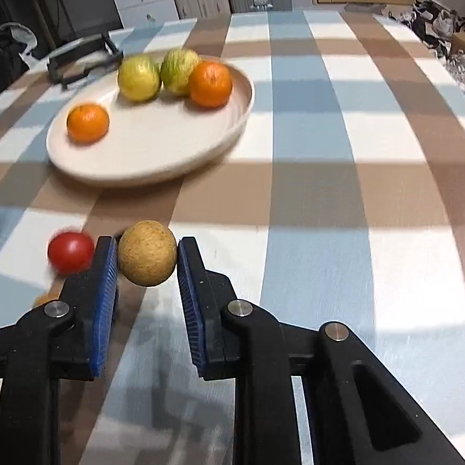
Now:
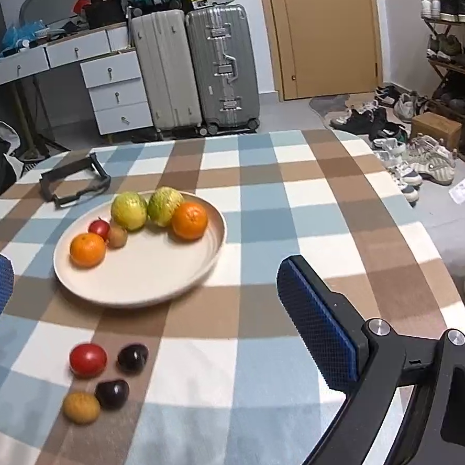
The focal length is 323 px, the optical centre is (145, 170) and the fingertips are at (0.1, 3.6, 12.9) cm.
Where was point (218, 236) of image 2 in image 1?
[244, 102]
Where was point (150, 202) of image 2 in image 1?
[163, 65]
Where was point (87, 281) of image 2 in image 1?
[84, 158]
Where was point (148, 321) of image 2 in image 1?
[155, 202]
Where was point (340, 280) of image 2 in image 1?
[395, 166]
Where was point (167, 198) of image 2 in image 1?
[182, 58]
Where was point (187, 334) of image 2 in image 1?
[202, 217]
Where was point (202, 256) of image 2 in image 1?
[224, 124]
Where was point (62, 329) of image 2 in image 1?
[51, 216]
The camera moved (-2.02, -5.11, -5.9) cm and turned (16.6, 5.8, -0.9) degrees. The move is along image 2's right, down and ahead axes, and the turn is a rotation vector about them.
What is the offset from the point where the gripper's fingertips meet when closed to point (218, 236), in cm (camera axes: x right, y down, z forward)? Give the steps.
Match in image 1: (244, 102)
Lens distortion: too large to triangulate
Estimated depth ≈ 34.5 cm
Right of the camera ≈ 8.0 cm
Down from the camera ≈ 7.3 cm
From the fingertips = (right, down, depth) - fingertips = (8.0, 7.3, 34.5) - (0.1, 3.6, 12.9) = (7.9, 3.7, 21.6) cm
Would closing now pinch that exact spot? no
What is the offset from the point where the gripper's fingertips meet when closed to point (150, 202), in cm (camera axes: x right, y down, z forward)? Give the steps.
Match in image 1: (163, 65)
Lens distortion: too large to triangulate
Estimated depth ≈ 39.0 cm
Right of the camera = (x - centre x) * depth / focal length = (150 - 145) * 39.0 / 323 = 0.6 cm
Down from the camera = (y - centre y) * depth / focal length = (202 - 170) * 39.0 / 323 = 3.9 cm
From the fingertips = (right, down, depth) - fingertips = (0.6, 3.9, 39.0) - (0.1, 3.6, 12.9) = (0.5, 0.3, 26.1) cm
Would closing now pinch that exact spot? no
